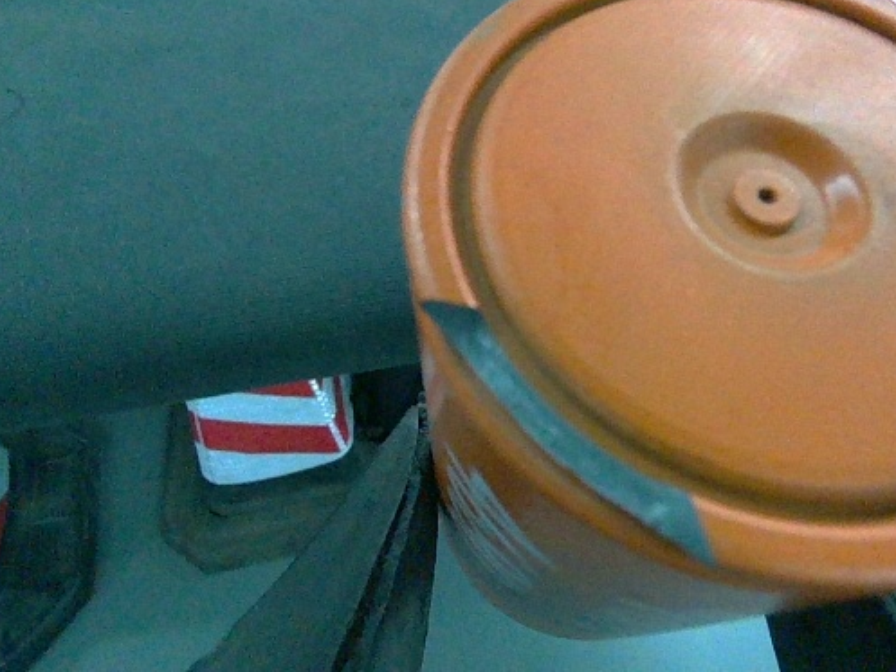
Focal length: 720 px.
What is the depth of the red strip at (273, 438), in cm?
87.5
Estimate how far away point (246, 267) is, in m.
0.352
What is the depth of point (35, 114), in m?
0.420
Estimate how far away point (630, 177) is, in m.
0.060
